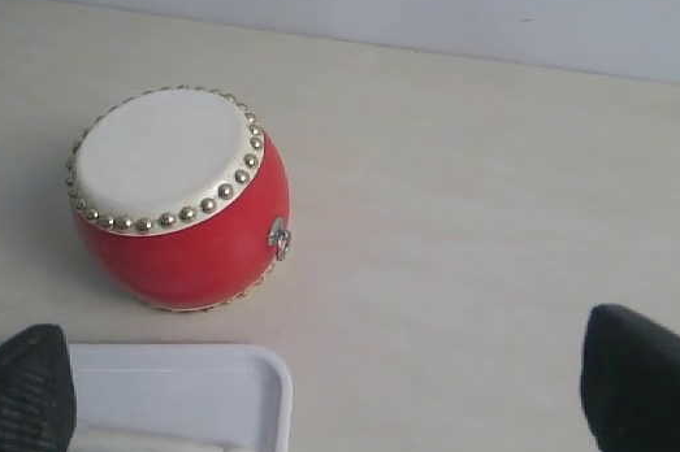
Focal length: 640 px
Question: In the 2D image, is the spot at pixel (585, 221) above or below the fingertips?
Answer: Above

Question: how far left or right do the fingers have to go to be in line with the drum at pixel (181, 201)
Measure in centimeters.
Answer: 7.5 centimeters left

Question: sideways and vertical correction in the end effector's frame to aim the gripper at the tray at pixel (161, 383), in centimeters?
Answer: 9.5 centimeters left, 18.5 centimeters down

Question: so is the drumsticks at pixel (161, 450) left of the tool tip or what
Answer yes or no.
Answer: Yes

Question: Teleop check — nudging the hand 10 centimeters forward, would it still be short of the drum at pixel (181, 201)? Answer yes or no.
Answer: Yes

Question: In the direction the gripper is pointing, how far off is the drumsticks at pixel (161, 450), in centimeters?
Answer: 19.9 centimeters

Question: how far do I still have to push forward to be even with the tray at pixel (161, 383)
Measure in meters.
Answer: 0.234 meters

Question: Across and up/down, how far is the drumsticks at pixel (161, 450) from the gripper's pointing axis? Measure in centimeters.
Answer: 8.9 centimeters left, 20.4 centimeters down

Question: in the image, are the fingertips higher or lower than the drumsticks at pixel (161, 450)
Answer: Higher

